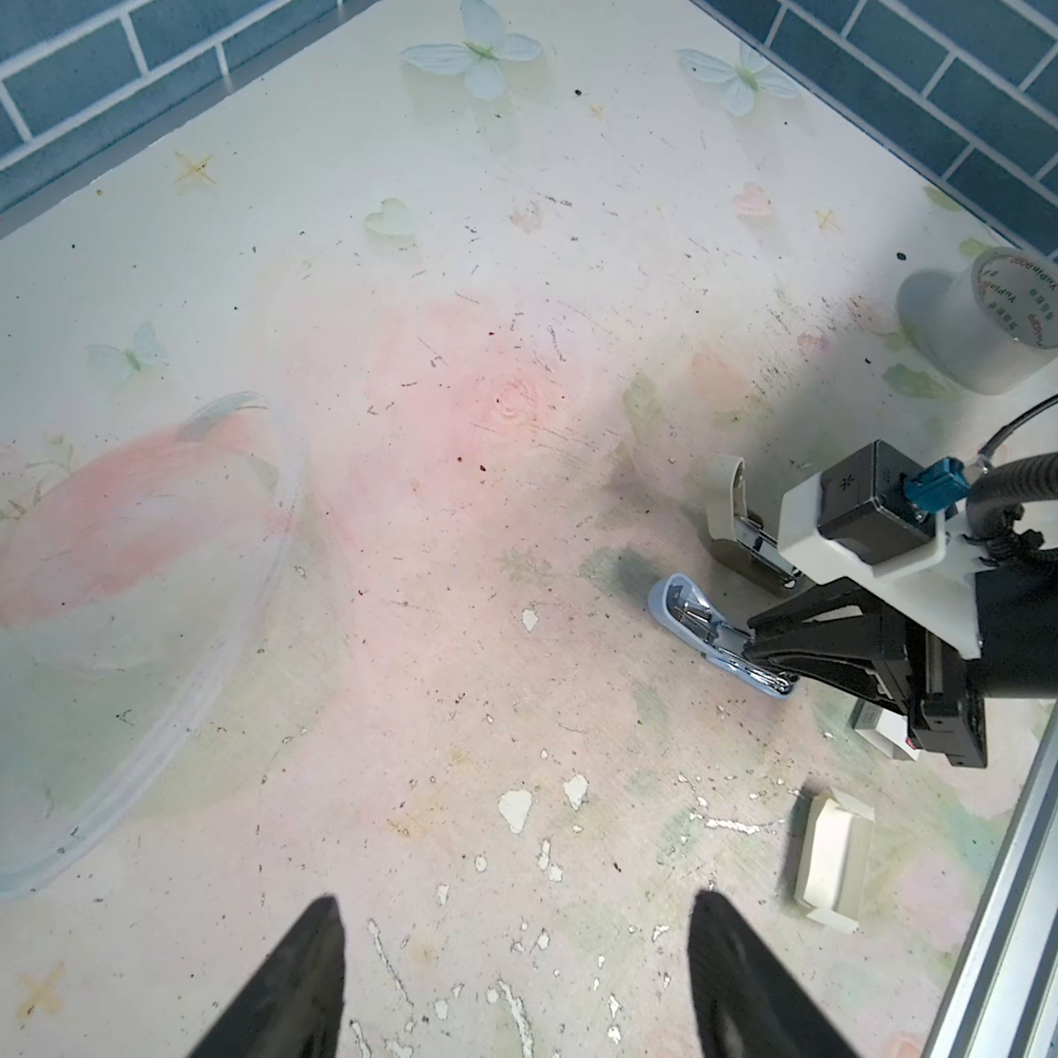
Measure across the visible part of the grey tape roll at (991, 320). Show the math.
True span ≈ 8.5 cm
Edge pixels: (962, 273), (1032, 372)
Span in the image = √((1032 - 962)² + (372 - 273)²) = 121 px
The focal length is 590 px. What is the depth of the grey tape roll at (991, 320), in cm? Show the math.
Depth = focal length · true span / span in the image = 590 · 8.5 / 121 = 41.4 cm
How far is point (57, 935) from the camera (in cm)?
27.9
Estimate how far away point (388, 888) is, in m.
0.305
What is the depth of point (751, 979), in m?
0.073
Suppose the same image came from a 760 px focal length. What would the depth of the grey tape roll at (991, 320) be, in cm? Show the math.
Depth = focal length · true span / span in the image = 760 · 8.5 / 121 = 53.4 cm
